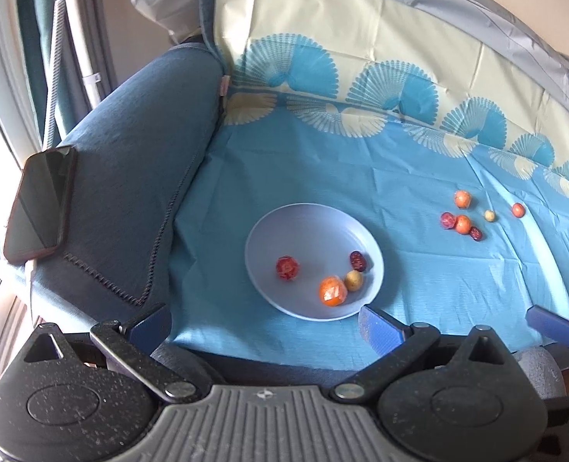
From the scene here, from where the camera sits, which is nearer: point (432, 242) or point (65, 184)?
point (65, 184)

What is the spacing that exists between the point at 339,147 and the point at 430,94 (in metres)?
0.34

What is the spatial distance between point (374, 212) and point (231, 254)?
0.862 ft

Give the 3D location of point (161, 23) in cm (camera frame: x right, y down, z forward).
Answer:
(-30.1, -53.2, 54.1)

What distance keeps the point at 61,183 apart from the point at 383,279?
0.43m

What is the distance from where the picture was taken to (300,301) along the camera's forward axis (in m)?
0.36

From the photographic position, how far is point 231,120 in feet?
2.12

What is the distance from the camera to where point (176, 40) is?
602 millimetres

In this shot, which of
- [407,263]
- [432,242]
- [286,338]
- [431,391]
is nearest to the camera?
[431,391]

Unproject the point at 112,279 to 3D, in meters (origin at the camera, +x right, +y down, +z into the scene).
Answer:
(-0.170, 0.048, 0.246)

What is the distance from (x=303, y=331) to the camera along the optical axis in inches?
13.43

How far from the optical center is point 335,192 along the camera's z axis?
514 millimetres

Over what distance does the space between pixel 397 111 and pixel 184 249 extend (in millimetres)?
635

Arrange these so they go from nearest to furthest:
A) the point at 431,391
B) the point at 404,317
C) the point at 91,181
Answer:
the point at 431,391 → the point at 91,181 → the point at 404,317

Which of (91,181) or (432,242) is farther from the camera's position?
(432,242)

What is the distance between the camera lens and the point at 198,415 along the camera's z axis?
0.161ft

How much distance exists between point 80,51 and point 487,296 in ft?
3.50

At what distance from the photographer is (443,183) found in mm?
573

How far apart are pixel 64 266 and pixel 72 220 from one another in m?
0.05

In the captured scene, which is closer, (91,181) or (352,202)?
(91,181)

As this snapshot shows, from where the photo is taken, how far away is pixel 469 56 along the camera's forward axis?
55.4cm

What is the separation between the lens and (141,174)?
327 mm

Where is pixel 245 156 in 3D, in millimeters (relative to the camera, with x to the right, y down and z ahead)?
(-77, -146, 551)
